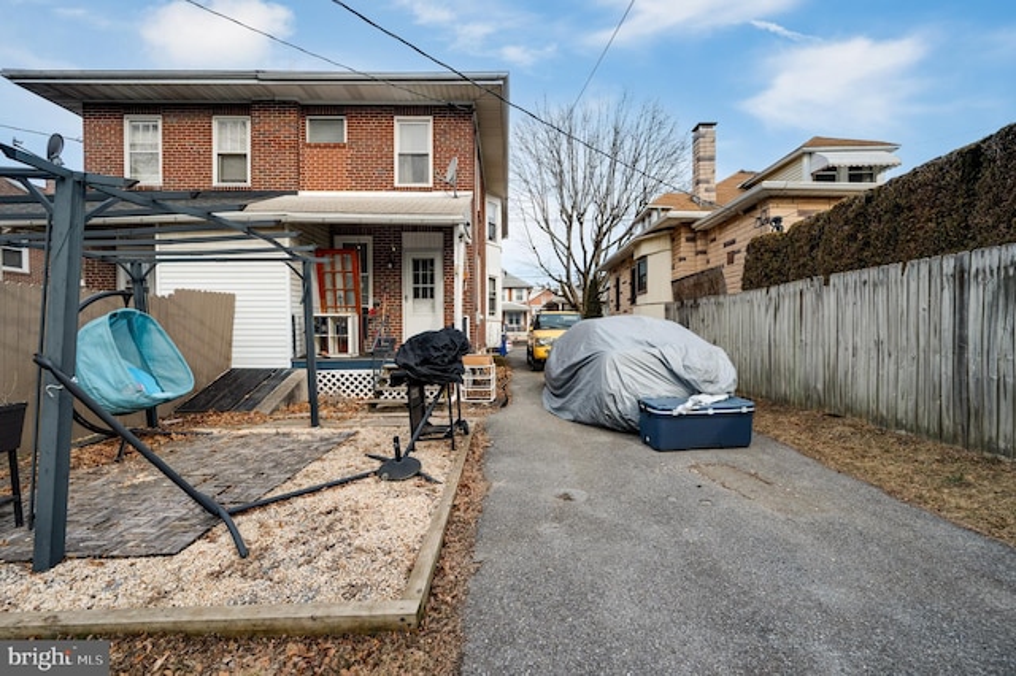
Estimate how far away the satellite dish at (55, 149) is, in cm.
300.6
